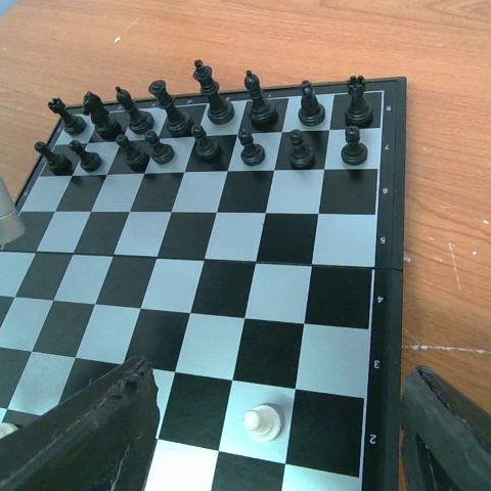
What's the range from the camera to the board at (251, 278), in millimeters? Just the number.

218

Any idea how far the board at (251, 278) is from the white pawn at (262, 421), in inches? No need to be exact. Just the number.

3

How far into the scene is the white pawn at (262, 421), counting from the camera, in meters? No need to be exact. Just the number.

0.18

